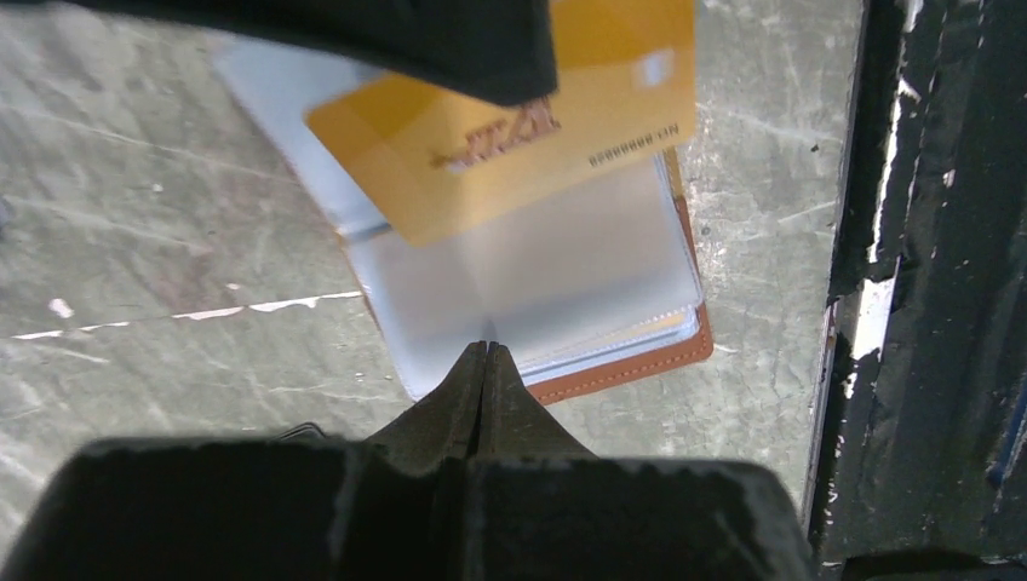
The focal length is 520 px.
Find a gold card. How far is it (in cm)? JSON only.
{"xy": [451, 157], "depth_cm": 12.7}
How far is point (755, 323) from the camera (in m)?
0.18
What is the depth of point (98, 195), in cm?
15.8
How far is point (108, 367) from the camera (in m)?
0.18
